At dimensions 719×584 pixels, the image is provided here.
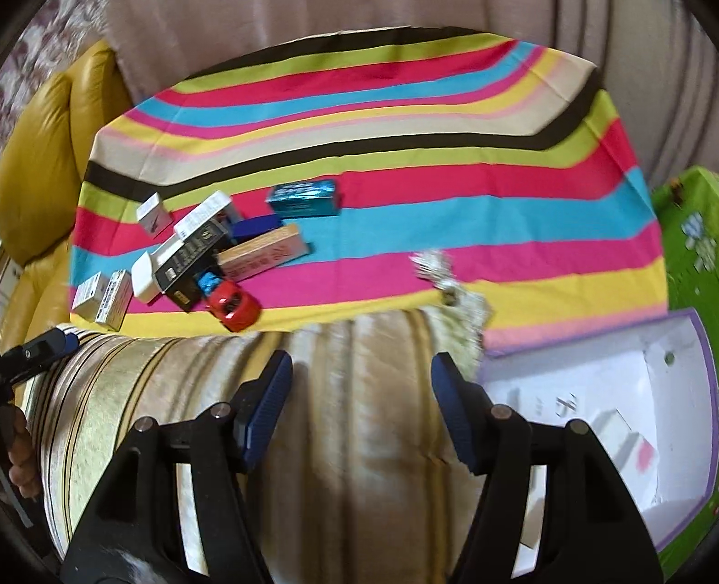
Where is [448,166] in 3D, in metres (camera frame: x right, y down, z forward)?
(0.103, -0.146, 0.296)

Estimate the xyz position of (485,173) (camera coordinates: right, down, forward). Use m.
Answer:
(0.144, -0.134, 0.282)

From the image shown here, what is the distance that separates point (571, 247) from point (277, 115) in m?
0.536

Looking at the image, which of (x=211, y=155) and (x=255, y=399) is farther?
(x=211, y=155)

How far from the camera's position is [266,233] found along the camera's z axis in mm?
242

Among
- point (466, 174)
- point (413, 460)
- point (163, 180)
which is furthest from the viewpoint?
point (163, 180)

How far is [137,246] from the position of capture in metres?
0.316

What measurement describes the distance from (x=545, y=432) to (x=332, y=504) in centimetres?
8.1

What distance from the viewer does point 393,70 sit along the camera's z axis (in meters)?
0.454

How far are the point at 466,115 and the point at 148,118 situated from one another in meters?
0.620

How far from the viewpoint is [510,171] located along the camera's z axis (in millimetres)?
281

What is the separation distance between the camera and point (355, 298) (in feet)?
0.725

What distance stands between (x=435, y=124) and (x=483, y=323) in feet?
1.057

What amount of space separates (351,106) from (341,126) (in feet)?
0.294

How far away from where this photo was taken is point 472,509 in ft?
0.311

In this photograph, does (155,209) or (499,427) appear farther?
(155,209)

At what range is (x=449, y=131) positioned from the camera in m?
0.344

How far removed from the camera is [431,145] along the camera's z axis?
0.325 meters

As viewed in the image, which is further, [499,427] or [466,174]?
[466,174]

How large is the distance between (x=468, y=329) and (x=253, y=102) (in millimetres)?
613

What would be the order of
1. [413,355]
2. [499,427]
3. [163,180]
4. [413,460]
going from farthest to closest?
[163,180] > [413,355] > [413,460] > [499,427]

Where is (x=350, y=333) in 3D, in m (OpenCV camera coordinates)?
(-0.005, 0.021, 0.145)

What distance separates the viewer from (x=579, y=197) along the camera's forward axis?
24.8 cm
